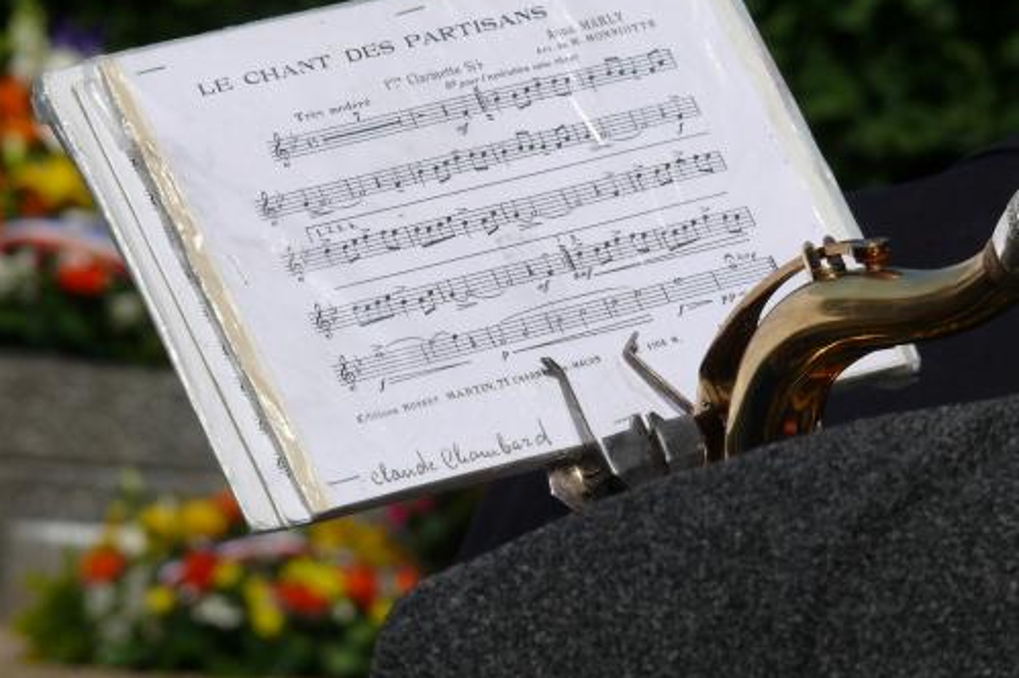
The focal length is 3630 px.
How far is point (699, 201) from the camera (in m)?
1.059
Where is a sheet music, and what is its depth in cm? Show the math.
Pixel: (484, 203)
Opposite edges: (190, 246), (803, 129)
Size in the image = √((803 - 190)² + (246 - 129)²) = 624 px
Actual size ≈ 17.8 cm
Distance from the camera = focal length × actual size / size in the image = 3630 × 17.8 / 624 = 103.5 cm
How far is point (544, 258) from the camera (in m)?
1.030
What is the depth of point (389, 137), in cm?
103.4
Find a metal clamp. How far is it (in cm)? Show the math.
Pixel: (629, 444)
Opposite edges: (548, 480), (691, 407)
Size in the image = √((691 - 548)² + (480 - 407)²) = 161 px
Actual size ≈ 4.3 cm
Distance from the camera = focal length × actual size / size in the image = 3630 × 4.3 / 161 = 97.0 cm
